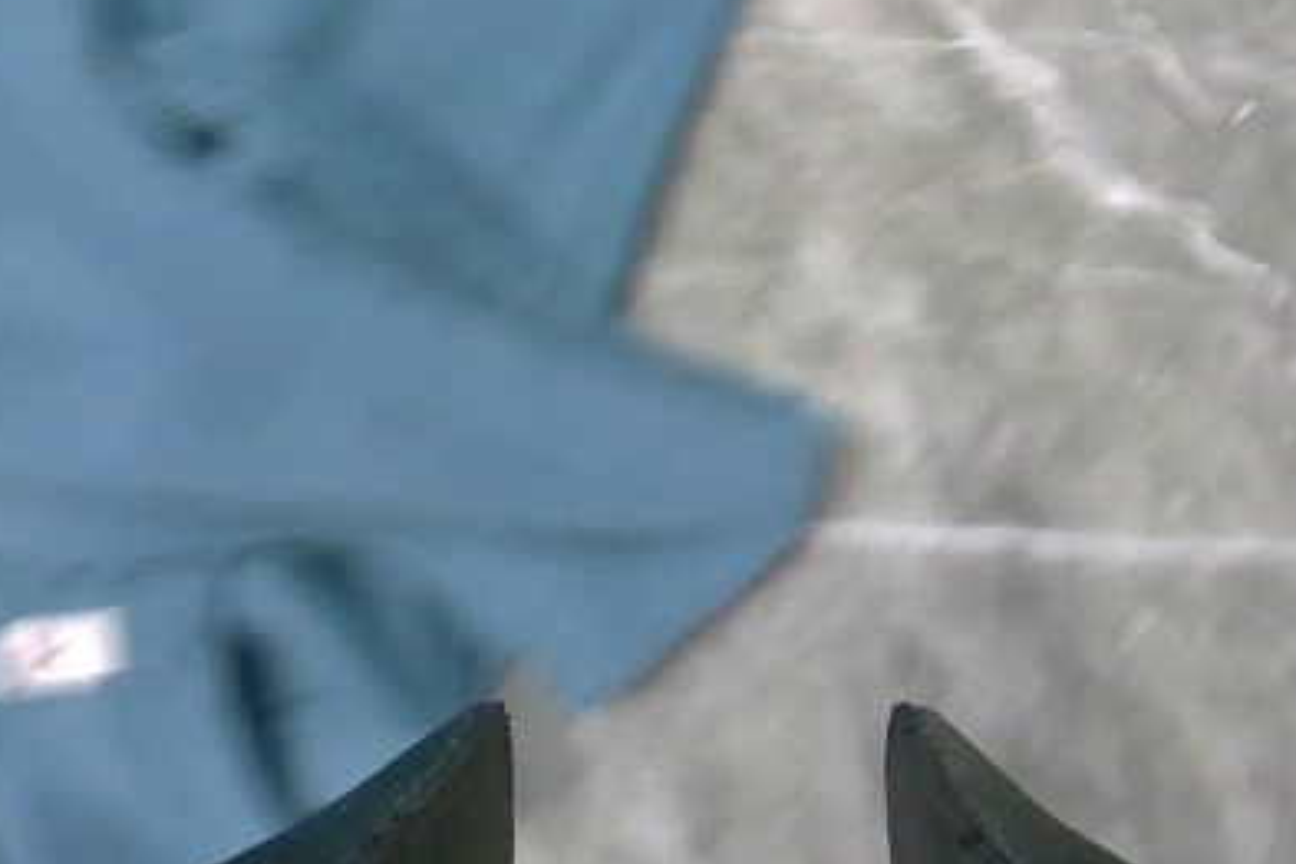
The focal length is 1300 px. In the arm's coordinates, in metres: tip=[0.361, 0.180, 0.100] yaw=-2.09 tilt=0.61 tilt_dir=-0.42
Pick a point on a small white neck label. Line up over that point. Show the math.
Small white neck label: pixel (61, 654)
Where the gripper would land: (744, 562)
Gap right in the picture ≈ -0.115 m
Gap up in the picture ≈ -0.014 m
Picture right, in the arm's axes = (cos(yaw), sin(yaw)) = (cos(-2.09), sin(-2.09)) = (-0.496, -0.868)
Picture up, in the arm's axes = (-sin(yaw), cos(yaw)) = (0.868, -0.496)
Move = gap right × picture right + gap up × picture up = -0.115 × (-0.496, -0.868) + (-0.014) × (0.868, -0.496) = (0.045, 0.107) m
New position = tip + move = (0.361, 0.180) + (0.045, 0.107) = (0.406, 0.287) m
Distance to move = √(0.045² + 0.107²) = 0.116 m
Lined up to begin with (within 0.02 m)? 0.116 ≥ 0.02, so no
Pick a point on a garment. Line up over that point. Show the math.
Garment: pixel (163, 169)
Where the gripper would land: (744, 562)
Gap right in the picture ≈ -0.083 m
Gap up in the picture ≈ 0.064 m
Picture right, in the arm's axes = (cos(yaw), sin(yaw)) = (cos(-2.09), sin(-2.09)) = (-0.496, -0.868)
Picture up, in the arm's axes = (-sin(yaw), cos(yaw)) = (0.868, -0.496)
Move = gap right × picture right + gap up × picture up = -0.083 × (-0.496, -0.868) + 0.064 × (0.868, -0.496) = (0.097, 0.040) m
New position = tip + move = (0.361, 0.180) + (0.097, 0.040) = (0.458, 0.220) m
Distance to move = √(0.097² + 0.040²) = 0.105 m
Lined up to begin with (within 0.02 m)? 0.105 ≥ 0.02, so no
